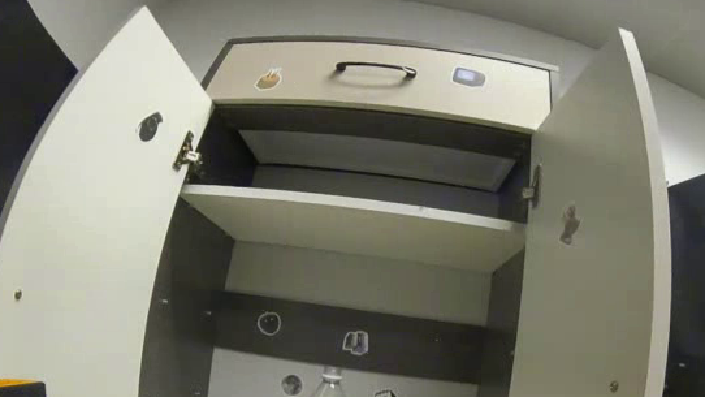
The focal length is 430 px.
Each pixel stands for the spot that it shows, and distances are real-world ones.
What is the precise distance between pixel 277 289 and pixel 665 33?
233.5 cm

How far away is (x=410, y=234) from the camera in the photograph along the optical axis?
22.74 inches

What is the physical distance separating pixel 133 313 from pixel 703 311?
4.125 feet

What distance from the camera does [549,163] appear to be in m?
0.450

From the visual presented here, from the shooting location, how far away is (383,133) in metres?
0.627

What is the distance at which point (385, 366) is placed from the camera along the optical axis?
0.628 metres

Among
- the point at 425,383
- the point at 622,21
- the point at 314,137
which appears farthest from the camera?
the point at 622,21

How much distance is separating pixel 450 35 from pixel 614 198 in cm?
180.2

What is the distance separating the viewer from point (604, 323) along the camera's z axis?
0.809 ft

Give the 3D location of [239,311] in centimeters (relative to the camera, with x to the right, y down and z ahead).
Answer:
(-20.4, 21.5, 69.4)

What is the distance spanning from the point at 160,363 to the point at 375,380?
0.348 m

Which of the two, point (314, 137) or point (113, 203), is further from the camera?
point (314, 137)

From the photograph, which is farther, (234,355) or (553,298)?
(234,355)

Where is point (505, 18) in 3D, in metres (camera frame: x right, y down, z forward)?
(0.732, -1.156, 1.959)

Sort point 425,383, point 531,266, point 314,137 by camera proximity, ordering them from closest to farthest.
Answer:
1. point 531,266
2. point 425,383
3. point 314,137

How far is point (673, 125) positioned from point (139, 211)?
2306 mm

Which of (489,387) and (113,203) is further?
(489,387)

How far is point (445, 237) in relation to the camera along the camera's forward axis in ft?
1.840

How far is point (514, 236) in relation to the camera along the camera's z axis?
50.1 centimetres

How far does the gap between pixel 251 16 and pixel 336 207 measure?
1.734 m

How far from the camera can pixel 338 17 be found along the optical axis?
183.6 cm

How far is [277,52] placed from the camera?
0.628 meters

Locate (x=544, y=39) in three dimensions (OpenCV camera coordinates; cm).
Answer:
(90.9, -100.7, 187.2)
